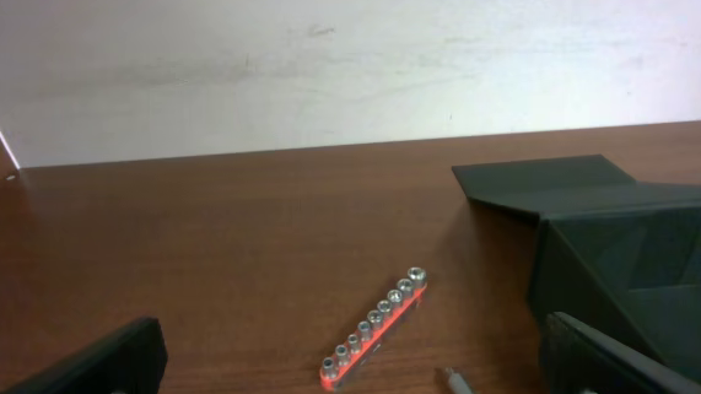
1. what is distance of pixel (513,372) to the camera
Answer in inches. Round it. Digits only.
11
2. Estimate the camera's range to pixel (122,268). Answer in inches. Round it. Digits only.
16
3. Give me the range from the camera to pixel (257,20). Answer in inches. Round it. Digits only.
21
